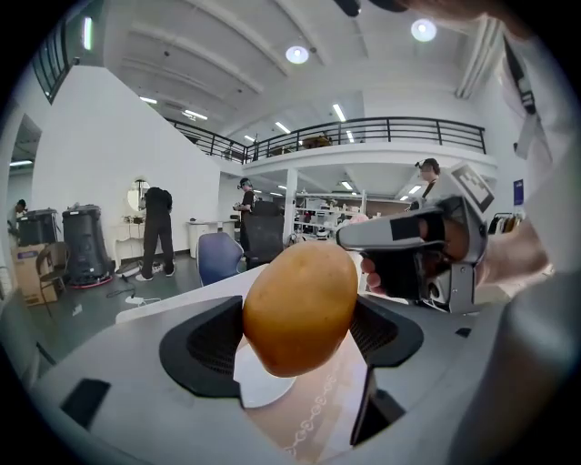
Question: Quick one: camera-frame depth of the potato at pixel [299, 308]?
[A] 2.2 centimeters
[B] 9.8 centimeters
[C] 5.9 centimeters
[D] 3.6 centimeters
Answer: C

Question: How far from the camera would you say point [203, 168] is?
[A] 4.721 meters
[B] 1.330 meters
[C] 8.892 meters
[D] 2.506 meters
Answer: D

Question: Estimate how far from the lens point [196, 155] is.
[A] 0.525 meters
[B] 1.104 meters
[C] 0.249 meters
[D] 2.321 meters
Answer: D

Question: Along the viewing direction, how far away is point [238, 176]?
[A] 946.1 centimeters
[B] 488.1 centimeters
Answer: B

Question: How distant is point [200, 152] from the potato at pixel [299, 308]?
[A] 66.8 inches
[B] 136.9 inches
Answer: B

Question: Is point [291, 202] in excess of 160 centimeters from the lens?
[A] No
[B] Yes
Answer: B

